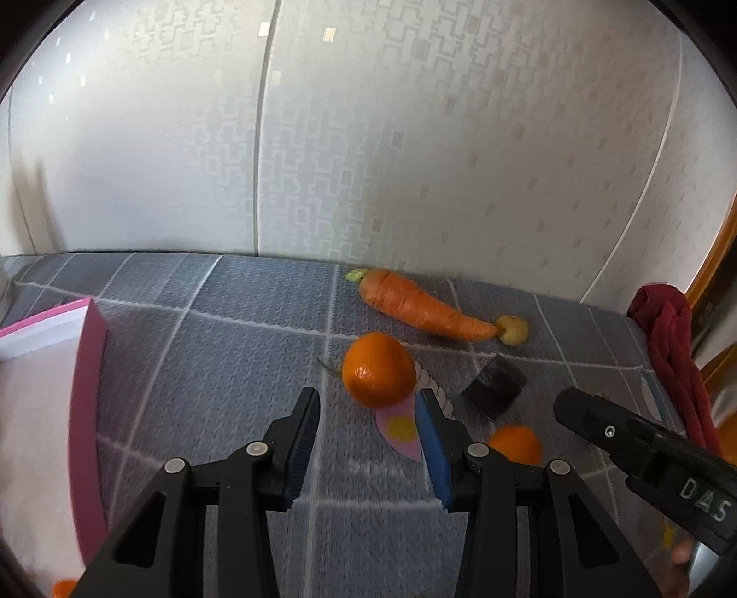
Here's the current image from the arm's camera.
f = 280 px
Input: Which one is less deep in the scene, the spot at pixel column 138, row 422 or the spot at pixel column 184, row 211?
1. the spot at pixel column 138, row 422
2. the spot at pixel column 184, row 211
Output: 1
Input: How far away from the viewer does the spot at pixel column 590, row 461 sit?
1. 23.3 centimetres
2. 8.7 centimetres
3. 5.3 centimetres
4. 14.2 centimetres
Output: 4
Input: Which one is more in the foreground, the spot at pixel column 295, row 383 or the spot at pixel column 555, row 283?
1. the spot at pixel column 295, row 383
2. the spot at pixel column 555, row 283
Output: 1
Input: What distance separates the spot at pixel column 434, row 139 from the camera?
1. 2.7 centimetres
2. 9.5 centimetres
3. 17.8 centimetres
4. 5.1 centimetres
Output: 3
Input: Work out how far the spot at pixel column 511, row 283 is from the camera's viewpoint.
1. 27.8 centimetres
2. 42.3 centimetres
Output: 1
